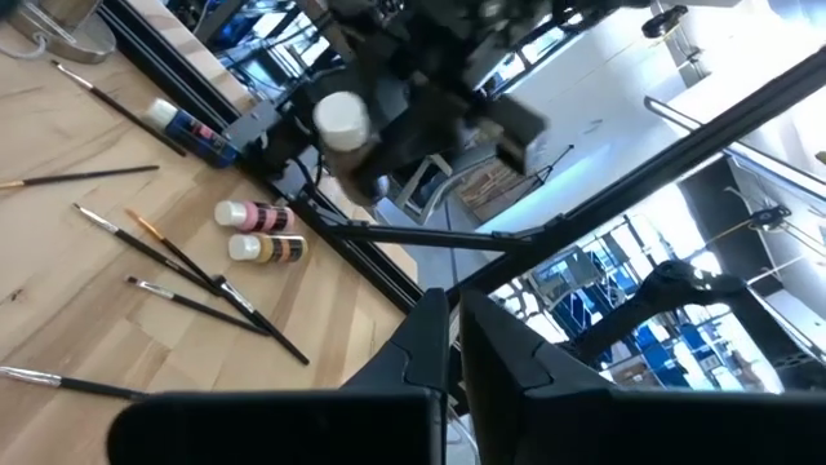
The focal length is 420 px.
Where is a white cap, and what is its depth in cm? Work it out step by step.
Position in the image: (340, 114)
Endpoints: (318, 129), (367, 113)
Size in the image = sqrt((367 - 318)**2 + (129 - 113)**2) = 52 px
Actual size ~ 3.5 cm
Depth = focal length * actual size / size in the image = 420 * 3.5 / 52 = 28.3 cm
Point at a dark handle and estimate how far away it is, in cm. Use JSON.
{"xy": [84, 386], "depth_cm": 27.2}
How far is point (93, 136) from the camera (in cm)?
39.2
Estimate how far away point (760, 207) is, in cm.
455.1
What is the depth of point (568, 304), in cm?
449.2
